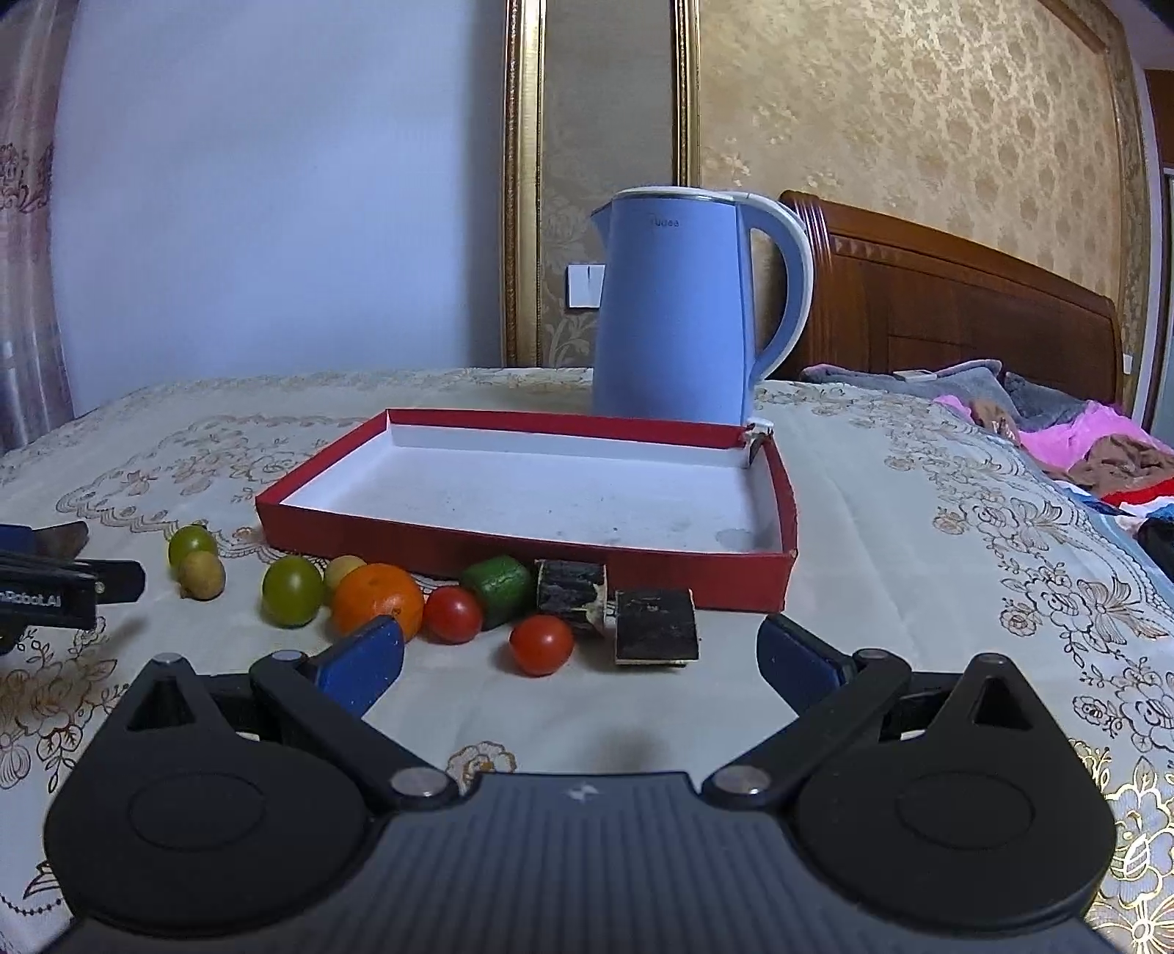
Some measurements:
Operator: With only the camera's flash lighting them and equally reflective surfaces, which should I tell someone will look dimmer, the small yellowish fruit @ 340,564 or the blue electric kettle?
Robot: The blue electric kettle.
Operator: Flicking between left and right images of a stereo camera here, which would appear to jump more: the blue electric kettle or the orange @ 373,591?
Robot: The orange.
Operator: I want a half-size crop that excludes the small yellowish fruit @ 340,564. Which half do I discard, right or left?
Robot: Left.
Operator: If a waterline drawn on the image rose steadily from its bottom edge, which of the blue electric kettle or the small yellowish fruit @ 340,564 would it reach first?
Robot: The small yellowish fruit.
Operator: After turning the image 90 degrees counterclockwise, is the blue electric kettle below or above the small yellowish fruit @ 340,564?
Robot: Above.
Operator: For a loop over y counting down from height-1 in top-left-origin pixel coordinates, which is reached first, the blue electric kettle or the red cherry tomato @ 540,641?
Robot: The red cherry tomato.
